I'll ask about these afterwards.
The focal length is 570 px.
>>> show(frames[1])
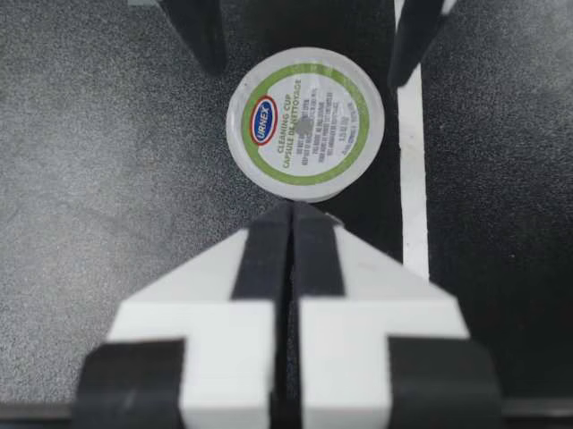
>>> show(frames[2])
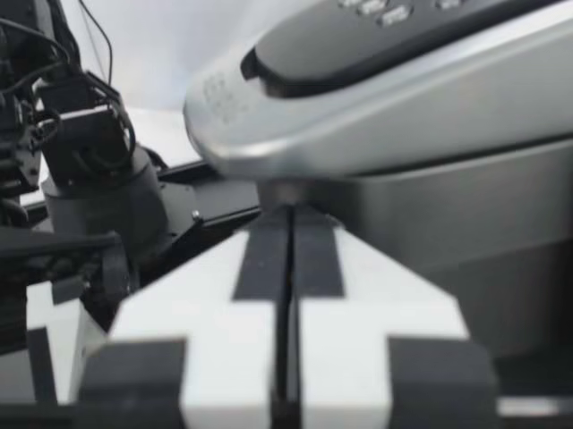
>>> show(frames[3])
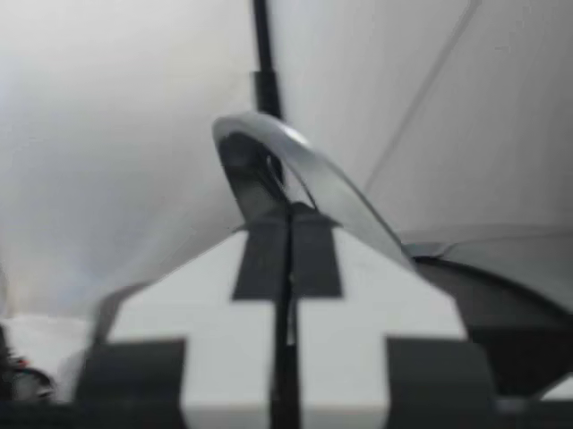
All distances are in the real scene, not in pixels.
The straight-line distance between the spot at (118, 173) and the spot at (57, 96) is 13.1 cm.
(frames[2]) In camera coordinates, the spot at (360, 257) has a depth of 8.7 cm.
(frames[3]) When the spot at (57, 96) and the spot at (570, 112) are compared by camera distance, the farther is the spot at (57, 96).
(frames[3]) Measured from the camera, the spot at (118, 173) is 80.5 cm away.
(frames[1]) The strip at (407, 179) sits 21.5 cm from the camera.
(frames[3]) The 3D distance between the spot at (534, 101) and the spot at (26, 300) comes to 78.7 cm.
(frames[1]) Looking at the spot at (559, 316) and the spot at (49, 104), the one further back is the spot at (49, 104).
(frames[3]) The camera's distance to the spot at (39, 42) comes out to 75.5 cm.
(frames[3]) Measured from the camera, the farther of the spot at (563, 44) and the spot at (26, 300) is the spot at (26, 300).
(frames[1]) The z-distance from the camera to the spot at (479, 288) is 20.4 cm.
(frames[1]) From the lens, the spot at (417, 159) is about 21.7 cm away.
